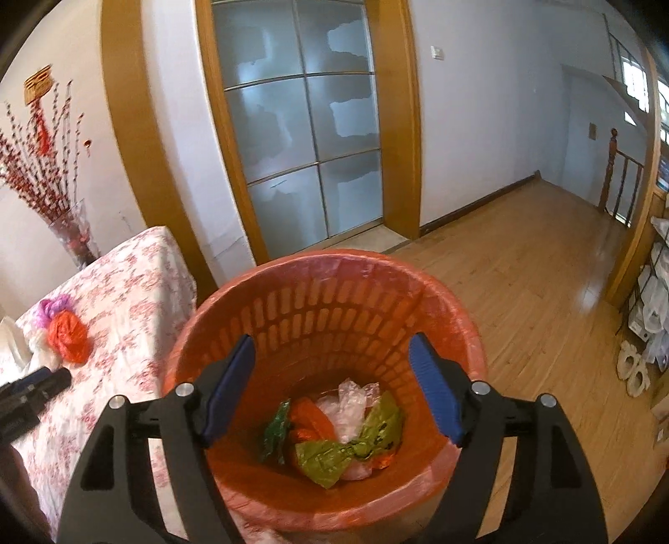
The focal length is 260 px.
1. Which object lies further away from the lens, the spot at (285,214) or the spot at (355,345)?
the spot at (285,214)
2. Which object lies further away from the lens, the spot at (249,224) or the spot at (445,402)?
the spot at (249,224)
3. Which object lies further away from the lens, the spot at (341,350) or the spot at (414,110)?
the spot at (414,110)
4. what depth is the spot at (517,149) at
approximately 1.911 metres
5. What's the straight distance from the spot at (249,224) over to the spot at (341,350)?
approximately 0.768 metres
